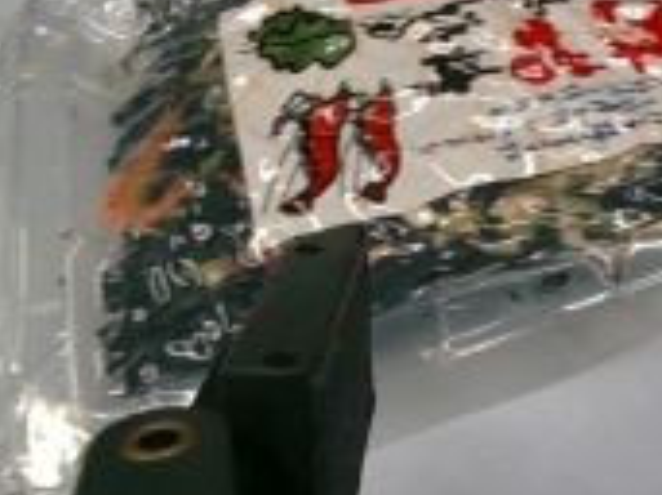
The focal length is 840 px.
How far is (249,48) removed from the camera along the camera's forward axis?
0.22 metres

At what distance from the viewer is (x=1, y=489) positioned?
161mm

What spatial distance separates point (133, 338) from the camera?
17.0cm

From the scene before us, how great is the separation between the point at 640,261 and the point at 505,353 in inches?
1.35

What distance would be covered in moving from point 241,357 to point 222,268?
0.10m

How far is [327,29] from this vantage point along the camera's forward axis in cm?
21.9

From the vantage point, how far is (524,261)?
6.19 inches

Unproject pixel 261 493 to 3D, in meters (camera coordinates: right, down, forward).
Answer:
(-0.006, 0.021, 0.076)

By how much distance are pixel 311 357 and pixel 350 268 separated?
2.2 centimetres

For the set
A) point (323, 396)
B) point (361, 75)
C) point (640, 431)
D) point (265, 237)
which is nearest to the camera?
point (323, 396)

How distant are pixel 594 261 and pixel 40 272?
12.0cm

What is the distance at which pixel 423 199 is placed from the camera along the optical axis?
17.1 cm

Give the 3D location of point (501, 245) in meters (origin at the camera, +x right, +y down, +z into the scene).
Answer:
(0.033, 0.000, 0.160)

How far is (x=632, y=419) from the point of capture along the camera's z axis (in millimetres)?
148

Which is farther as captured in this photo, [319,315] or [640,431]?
[640,431]

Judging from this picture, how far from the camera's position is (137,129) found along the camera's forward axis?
0.703 feet

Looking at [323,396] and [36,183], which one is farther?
[36,183]

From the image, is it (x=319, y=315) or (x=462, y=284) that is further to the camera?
(x=462, y=284)

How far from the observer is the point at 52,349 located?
0.590ft

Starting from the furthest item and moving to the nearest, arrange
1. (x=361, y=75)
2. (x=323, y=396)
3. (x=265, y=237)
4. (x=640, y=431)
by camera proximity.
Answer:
(x=361, y=75) → (x=265, y=237) → (x=640, y=431) → (x=323, y=396)

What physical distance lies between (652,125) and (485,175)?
3.9 cm

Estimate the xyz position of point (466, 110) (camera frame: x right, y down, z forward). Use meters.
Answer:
(0.031, -0.031, 0.186)

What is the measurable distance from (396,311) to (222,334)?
33 millimetres
